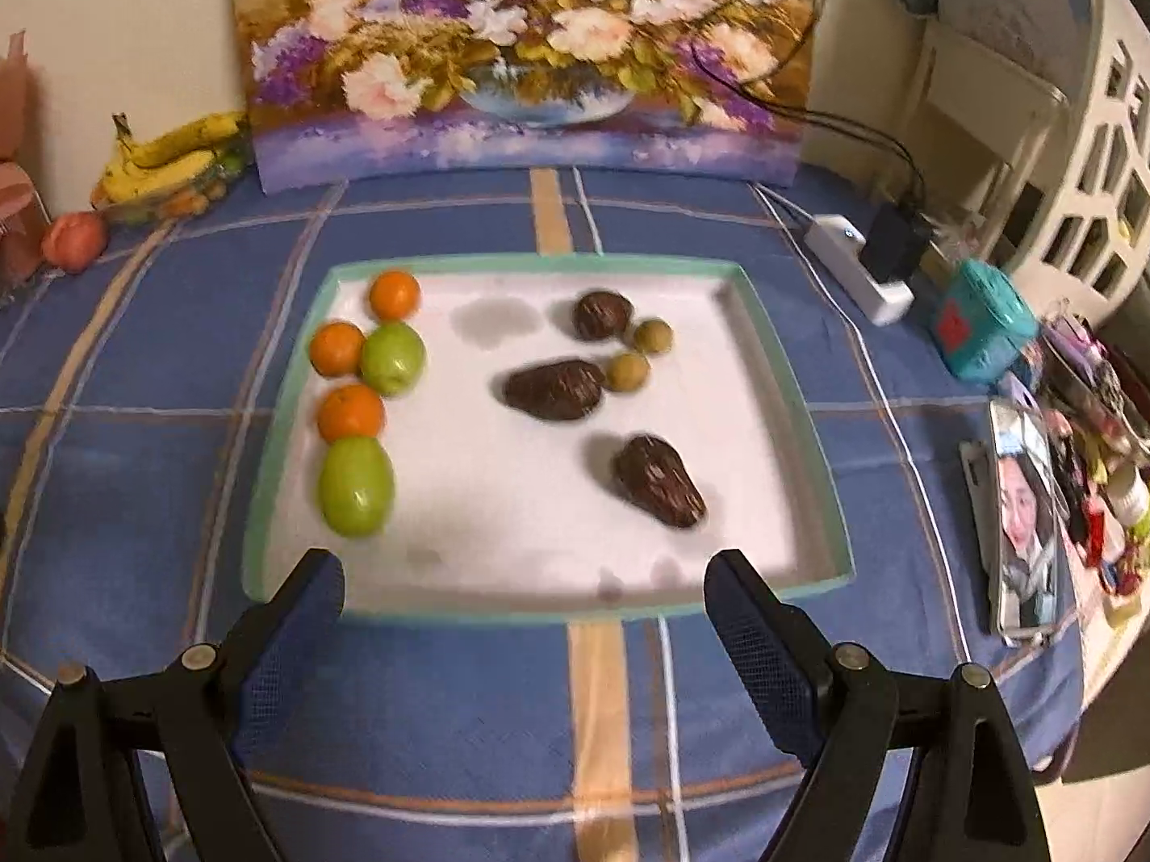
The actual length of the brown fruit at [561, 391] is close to 5.7 cm.
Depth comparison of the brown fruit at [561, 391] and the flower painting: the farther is the flower painting.
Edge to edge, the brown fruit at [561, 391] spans 3.2 cm.
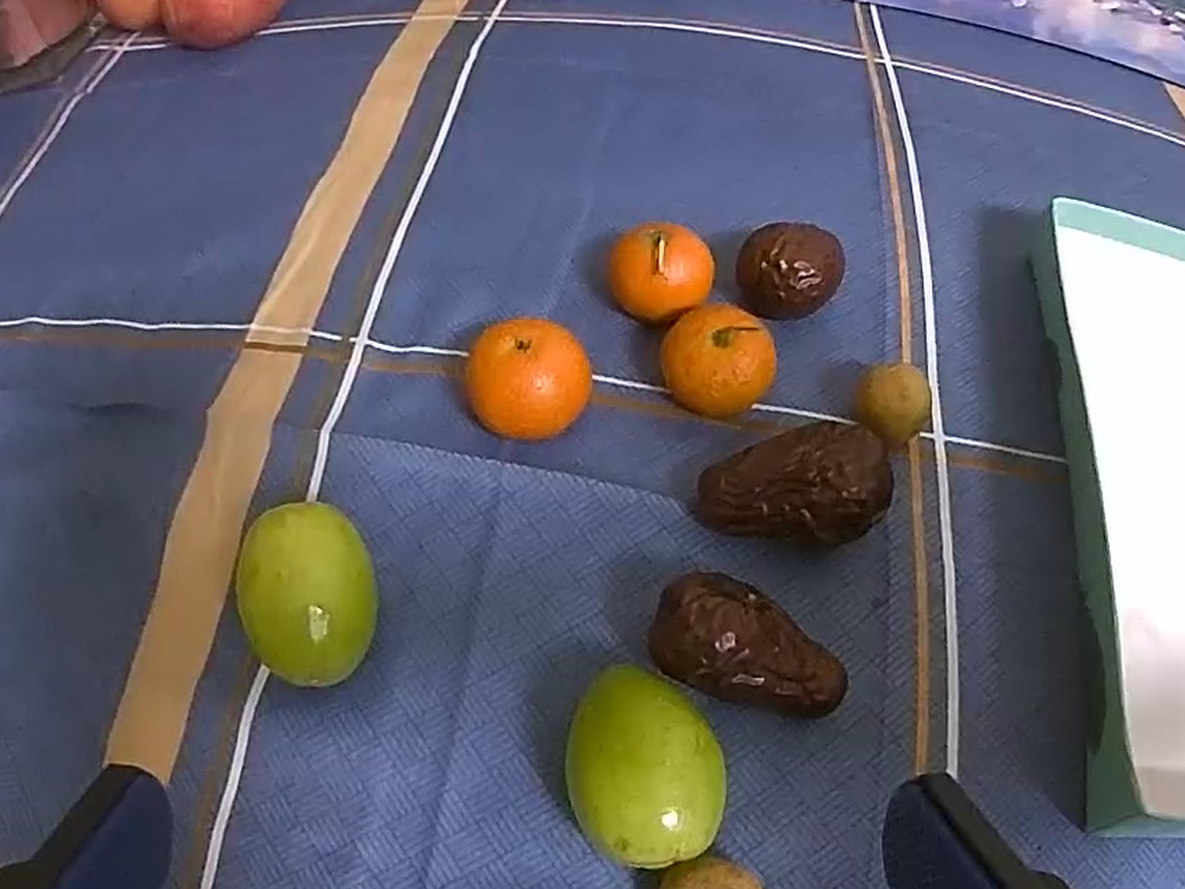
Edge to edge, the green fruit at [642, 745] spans 3.8 cm.
